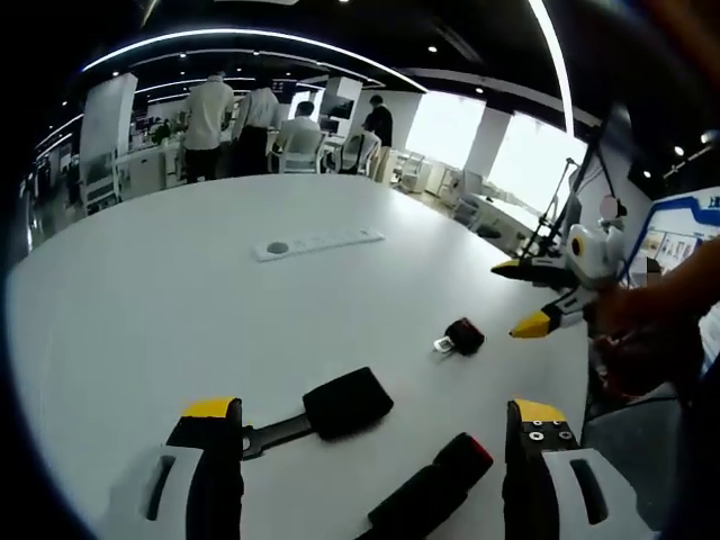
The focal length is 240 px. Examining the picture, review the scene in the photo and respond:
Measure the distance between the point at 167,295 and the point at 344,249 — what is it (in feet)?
1.055

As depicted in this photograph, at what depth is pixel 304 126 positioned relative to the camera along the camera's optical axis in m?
1.862

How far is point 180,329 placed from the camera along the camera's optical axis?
0.212 m

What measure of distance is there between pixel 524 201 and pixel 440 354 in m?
4.429

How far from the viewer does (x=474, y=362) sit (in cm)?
29.6

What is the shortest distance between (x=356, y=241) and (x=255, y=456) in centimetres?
41.8

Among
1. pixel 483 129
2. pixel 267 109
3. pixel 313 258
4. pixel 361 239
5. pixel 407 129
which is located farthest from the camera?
pixel 407 129

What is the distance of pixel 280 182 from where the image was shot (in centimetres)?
71.0

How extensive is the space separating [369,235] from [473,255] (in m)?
0.296

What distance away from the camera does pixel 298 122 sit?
182.4cm

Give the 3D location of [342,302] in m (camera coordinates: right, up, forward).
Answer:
(-0.040, -0.021, 0.330)

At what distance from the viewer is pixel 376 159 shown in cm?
300.2

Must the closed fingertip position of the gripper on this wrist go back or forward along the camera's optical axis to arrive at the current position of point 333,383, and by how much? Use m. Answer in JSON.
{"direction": "forward", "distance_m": 0.084}

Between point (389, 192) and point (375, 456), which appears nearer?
point (375, 456)

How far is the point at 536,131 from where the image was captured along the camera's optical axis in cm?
280.7

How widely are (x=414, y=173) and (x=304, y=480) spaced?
4.383 m

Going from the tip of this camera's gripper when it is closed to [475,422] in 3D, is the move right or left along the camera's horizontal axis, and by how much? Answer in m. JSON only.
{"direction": "right", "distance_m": 0.115}

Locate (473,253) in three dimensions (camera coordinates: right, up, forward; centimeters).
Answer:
(28.4, 9.4, 61.9)

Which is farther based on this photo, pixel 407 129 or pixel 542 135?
pixel 407 129

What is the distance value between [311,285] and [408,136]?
5.317 meters

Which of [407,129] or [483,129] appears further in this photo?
[407,129]

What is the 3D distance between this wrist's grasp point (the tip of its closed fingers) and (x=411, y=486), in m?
0.105

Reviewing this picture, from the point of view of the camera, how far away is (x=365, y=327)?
30.1 cm

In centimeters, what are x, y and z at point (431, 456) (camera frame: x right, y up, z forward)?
(5.8, -16.3, 18.3)

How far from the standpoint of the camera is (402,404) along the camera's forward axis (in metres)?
0.226

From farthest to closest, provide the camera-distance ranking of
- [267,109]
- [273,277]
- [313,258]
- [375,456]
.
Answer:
[267,109]
[313,258]
[273,277]
[375,456]

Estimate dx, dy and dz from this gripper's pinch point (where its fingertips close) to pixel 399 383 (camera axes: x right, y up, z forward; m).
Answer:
(0.028, -0.047, 0.132)
